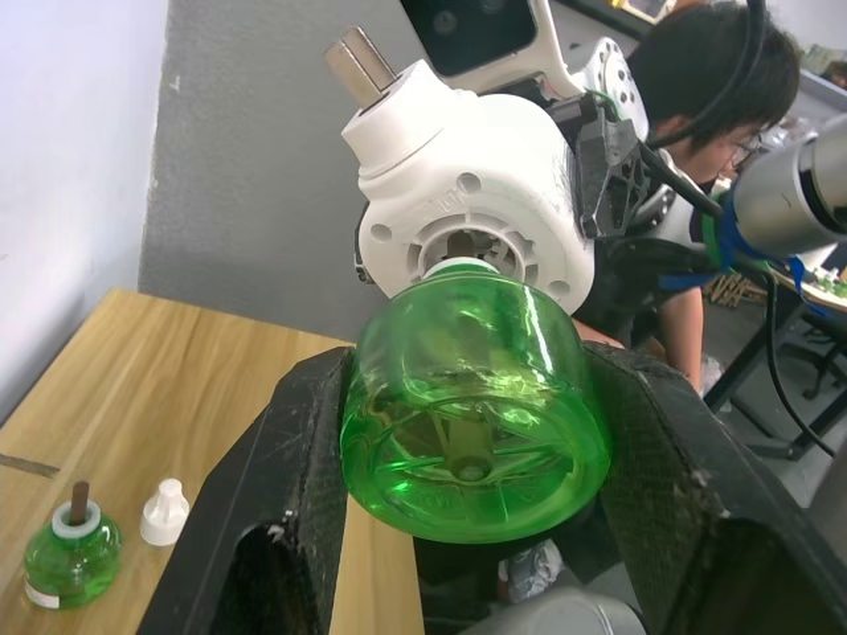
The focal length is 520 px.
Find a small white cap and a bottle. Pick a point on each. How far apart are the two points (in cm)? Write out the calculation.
Small white cap: pixel (166, 512), depth ≈ 30.0 cm
Bottle: pixel (466, 402), depth ≈ 7.6 cm
Gap across the image ≈ 18.3 cm
Depth gap = 30.0 - 7.6 = 22.4 cm
Total distance = √(gap across the image² + depth gap²) = √(18.3² + 22.4²) = 28.9 cm
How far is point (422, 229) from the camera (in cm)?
13.2
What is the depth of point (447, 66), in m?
0.162
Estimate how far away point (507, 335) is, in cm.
8.3
